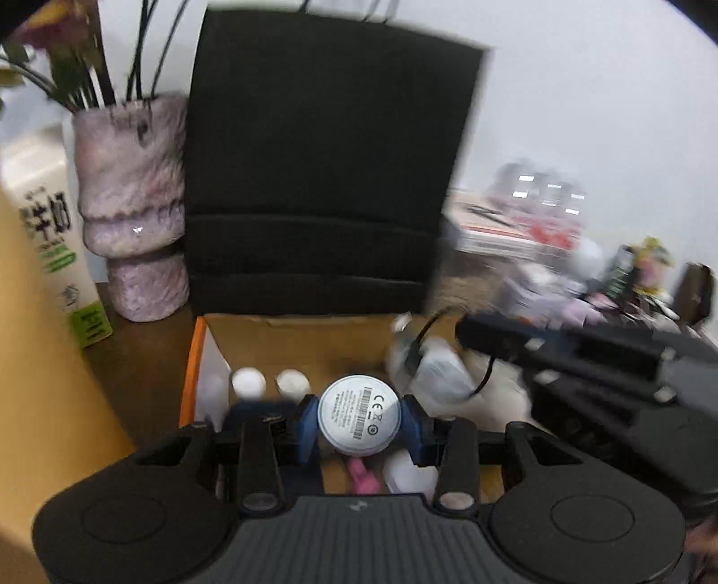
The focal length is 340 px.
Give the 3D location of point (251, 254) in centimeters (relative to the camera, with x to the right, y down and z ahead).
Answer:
(-10.5, -6.7, 30.6)

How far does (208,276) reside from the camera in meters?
0.311

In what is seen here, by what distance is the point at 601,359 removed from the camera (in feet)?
0.435

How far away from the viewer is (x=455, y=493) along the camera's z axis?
64 millimetres

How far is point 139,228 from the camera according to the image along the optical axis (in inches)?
9.82

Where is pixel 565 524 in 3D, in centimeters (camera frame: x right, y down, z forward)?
(4.0, 3.9, 4.7)

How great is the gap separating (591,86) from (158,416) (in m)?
0.696

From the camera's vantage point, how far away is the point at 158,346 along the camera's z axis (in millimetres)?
304

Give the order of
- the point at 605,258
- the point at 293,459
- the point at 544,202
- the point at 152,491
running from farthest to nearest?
the point at 605,258
the point at 544,202
the point at 293,459
the point at 152,491

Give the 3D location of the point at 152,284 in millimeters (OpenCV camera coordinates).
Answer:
(-219, -41, 303)

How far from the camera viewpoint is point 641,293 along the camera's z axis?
585mm

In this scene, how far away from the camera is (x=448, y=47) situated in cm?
20.4

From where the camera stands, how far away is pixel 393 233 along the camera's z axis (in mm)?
320

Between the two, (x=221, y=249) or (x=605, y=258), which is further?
(x=605, y=258)

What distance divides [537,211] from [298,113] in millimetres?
375

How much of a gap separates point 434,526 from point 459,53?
1.045 ft

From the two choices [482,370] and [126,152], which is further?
[482,370]

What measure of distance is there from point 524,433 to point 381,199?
0.258m

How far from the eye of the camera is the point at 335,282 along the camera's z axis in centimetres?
34.7

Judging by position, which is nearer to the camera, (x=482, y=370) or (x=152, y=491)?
(x=152, y=491)

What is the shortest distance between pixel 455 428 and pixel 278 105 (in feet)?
0.865

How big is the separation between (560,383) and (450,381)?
185 millimetres

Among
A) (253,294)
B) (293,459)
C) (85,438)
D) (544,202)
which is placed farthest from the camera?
(544,202)
